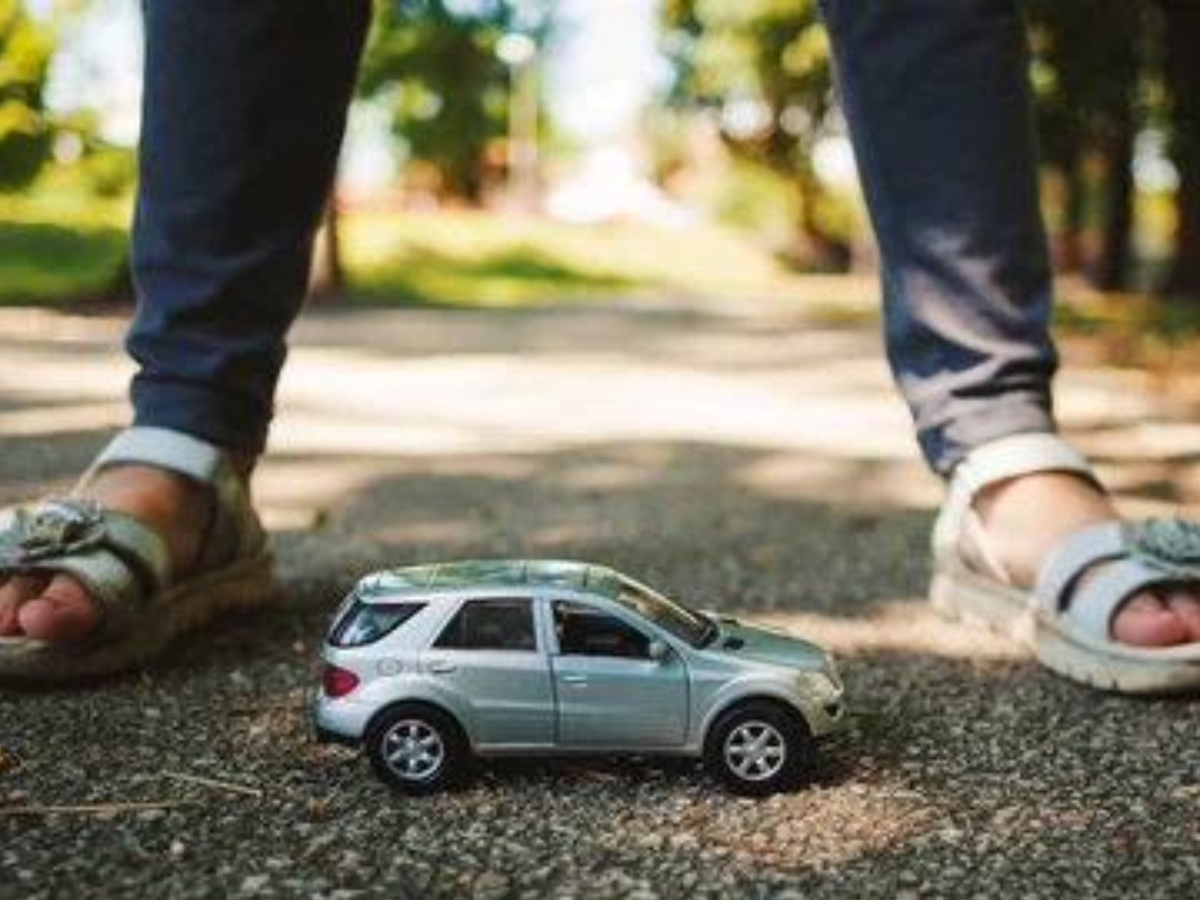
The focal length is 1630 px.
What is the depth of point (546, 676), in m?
0.36
